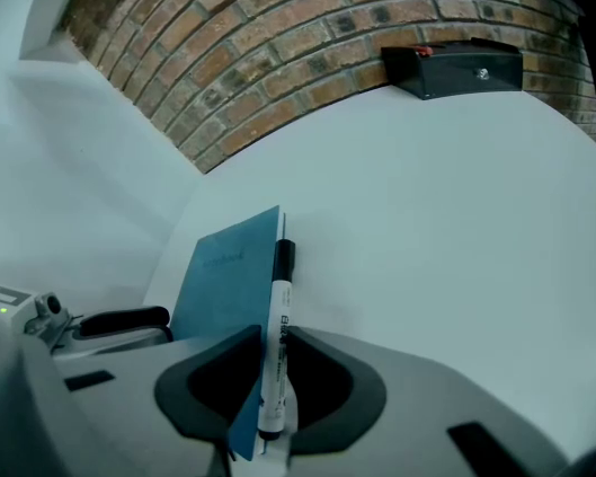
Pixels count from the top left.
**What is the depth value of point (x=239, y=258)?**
Roughly 15.5 centimeters.

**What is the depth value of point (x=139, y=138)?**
Roughly 28.9 centimeters.

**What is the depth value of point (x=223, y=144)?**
Roughly 40.1 centimeters.

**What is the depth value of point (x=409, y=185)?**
Roughly 13.5 centimeters.

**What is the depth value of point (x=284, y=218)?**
Roughly 17.9 centimeters.

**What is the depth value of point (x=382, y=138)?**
Roughly 18.6 centimeters.

